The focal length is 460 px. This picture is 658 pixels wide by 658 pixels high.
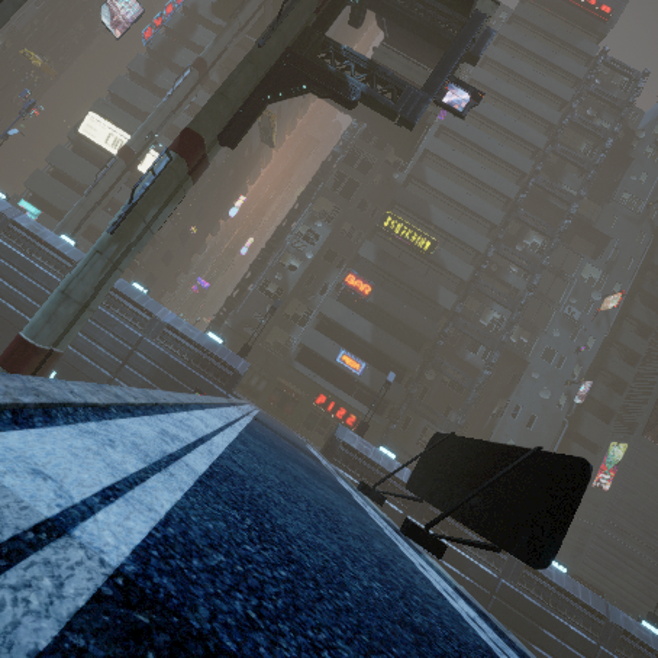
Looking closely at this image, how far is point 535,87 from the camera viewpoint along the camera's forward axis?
146 ft

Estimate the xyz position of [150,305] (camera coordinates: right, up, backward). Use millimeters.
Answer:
(-11103, 1524, -27676)

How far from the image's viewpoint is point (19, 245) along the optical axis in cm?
2683

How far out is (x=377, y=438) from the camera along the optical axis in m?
40.2

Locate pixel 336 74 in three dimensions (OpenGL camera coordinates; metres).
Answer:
(0.29, 10.20, -17.86)

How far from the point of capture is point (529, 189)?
43461 mm

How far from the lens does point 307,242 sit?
133ft

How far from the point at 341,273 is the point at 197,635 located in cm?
4111

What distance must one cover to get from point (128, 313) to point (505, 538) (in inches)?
944

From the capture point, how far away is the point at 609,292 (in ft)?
148

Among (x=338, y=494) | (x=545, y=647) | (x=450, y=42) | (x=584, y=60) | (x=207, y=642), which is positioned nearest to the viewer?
(x=207, y=642)

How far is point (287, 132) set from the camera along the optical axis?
197 ft

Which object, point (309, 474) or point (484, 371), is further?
point (484, 371)

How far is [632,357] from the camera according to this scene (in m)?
46.5

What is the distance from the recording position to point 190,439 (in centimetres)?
410

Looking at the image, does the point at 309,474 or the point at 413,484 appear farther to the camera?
the point at 413,484

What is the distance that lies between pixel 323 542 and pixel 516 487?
24.7 feet

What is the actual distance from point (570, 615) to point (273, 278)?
29.1 m

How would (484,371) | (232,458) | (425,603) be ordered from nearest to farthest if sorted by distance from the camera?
(425,603) < (232,458) < (484,371)

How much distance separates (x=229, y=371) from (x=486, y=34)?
2209 centimetres

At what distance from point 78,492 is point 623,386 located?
52484mm

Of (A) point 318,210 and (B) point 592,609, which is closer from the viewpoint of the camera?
(B) point 592,609

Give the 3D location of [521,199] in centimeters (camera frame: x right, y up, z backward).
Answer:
(1728, 1197, -4314)
